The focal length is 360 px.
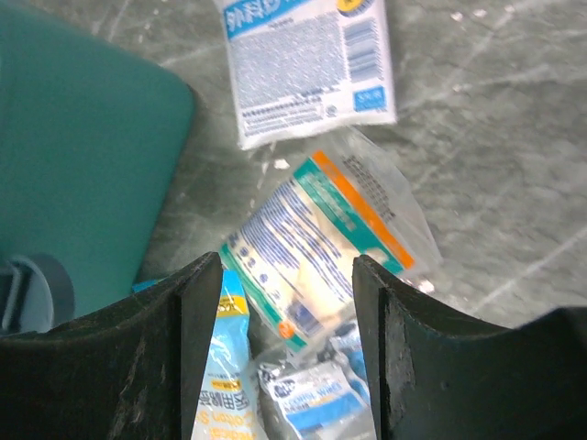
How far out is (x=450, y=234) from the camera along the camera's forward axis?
200mm

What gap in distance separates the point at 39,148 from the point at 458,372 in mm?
158

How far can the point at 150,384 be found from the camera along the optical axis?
7.9 cm

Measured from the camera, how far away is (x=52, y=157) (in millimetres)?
143

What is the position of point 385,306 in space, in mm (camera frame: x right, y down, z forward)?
(22, 23, 93)

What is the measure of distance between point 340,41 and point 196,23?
0.098 meters

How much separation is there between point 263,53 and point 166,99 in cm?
6.0

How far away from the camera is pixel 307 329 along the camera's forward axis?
202 millimetres

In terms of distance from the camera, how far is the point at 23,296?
138 mm

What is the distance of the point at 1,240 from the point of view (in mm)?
135

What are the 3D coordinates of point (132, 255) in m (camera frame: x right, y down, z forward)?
(-0.109, 0.025, 0.234)

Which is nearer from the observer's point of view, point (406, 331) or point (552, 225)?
point (406, 331)

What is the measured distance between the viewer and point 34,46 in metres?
0.129

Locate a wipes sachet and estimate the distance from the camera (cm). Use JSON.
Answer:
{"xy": [316, 403], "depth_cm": 21.3}

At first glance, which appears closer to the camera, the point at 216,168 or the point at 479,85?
the point at 479,85

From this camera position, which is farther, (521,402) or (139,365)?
(139,365)

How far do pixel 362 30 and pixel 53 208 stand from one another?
164 millimetres

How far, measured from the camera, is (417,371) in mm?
67
